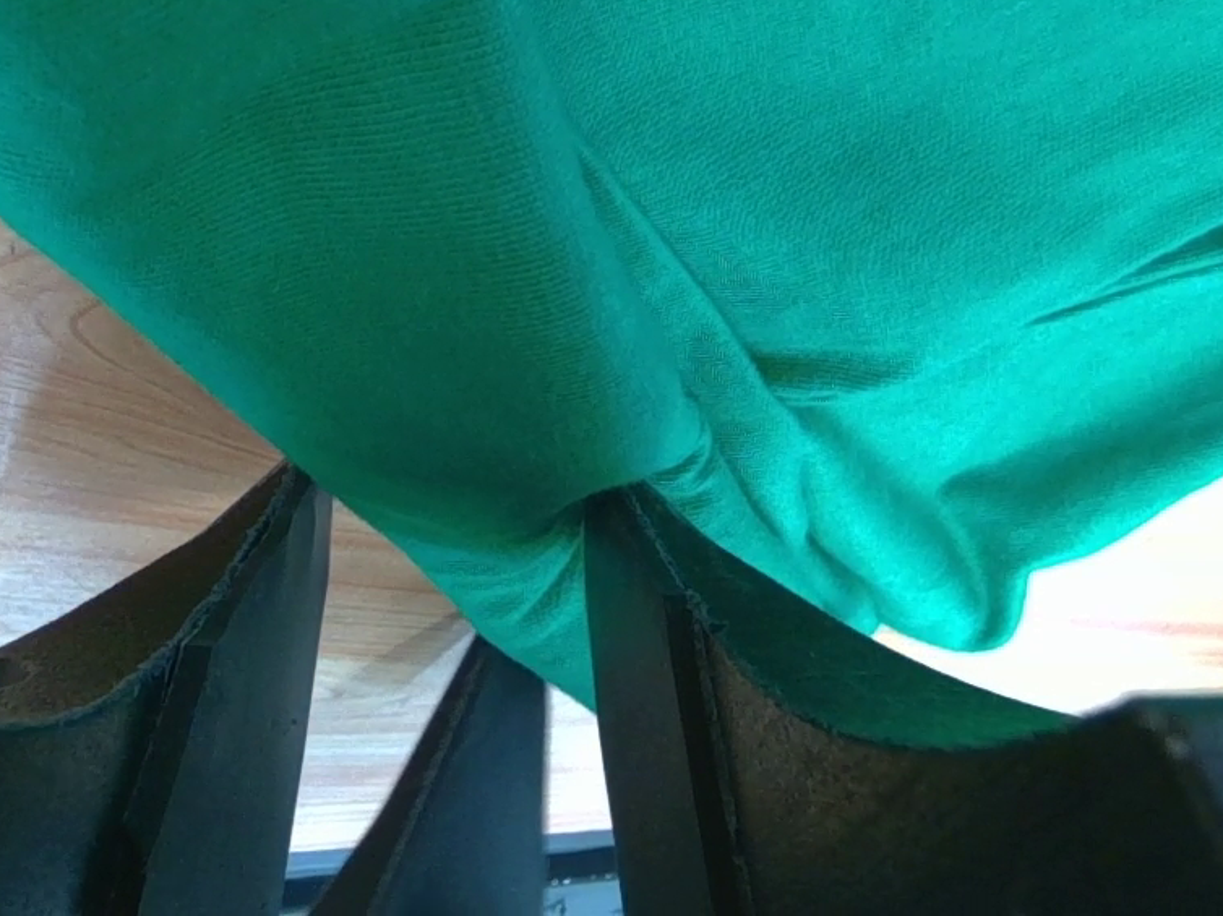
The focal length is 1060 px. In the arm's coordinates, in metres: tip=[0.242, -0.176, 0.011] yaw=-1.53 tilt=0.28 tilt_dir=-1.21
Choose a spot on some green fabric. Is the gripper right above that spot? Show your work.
Green fabric: at (795, 132)
Going straight down, the gripper lands at: (455, 476)
Gap right in the picture ≈ 0.044 m
Gap up in the picture ≈ 0.047 m
Picture right, in the arm's axes = (cos(yaw), sin(yaw)) = (cos(-1.53), sin(-1.53)) = (0.041, -0.999)
Picture up, in the arm's axes = (-sin(yaw), cos(yaw)) = (0.999, 0.041)
Move = gap right · picture right + gap up · picture up = 0.044 · (0.041, -0.999) + 0.047 · (0.999, 0.041) = (0.049, -0.042) m
New position = tip + move = (0.242, -0.176) + (0.049, -0.042) = (0.291, -0.218) m
Distance to move = √(0.049² + (-0.042)²) = 0.065 m
Lined up (within 0.02 m)? 0.065 ≥ 0.02, so no
